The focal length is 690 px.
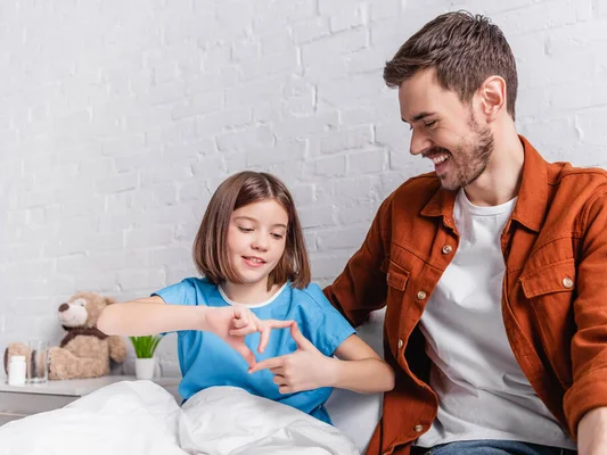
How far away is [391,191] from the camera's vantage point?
2205mm

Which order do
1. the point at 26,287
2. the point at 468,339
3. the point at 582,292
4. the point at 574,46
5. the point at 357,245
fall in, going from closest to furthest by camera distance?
the point at 582,292
the point at 468,339
the point at 574,46
the point at 357,245
the point at 26,287

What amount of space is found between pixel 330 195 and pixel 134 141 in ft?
3.23

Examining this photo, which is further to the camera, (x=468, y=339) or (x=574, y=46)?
(x=574, y=46)

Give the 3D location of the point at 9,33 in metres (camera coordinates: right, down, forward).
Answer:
(-1.40, -0.93, 3.31)

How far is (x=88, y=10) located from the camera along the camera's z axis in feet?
10.0

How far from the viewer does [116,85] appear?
2935mm

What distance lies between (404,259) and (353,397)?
15.4 inches

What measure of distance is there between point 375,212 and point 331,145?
0.29 meters

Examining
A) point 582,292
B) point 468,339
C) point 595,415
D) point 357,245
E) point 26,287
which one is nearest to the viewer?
point 595,415

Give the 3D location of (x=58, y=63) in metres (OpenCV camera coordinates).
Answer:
(-1.11, -0.74, 3.13)

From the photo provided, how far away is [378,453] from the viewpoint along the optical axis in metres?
1.68

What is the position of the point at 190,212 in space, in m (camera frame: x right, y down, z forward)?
(-0.44, -0.06, 2.69)

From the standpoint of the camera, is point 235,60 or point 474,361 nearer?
point 474,361

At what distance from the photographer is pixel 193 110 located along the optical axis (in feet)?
8.89

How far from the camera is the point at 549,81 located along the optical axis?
1938 millimetres

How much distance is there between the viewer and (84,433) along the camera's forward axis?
138 cm

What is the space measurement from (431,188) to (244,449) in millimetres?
812

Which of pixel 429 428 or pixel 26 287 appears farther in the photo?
pixel 26 287

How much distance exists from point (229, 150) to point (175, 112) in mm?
324

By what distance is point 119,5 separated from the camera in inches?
116

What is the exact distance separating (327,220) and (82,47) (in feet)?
4.90

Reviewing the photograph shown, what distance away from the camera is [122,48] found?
9.61 feet
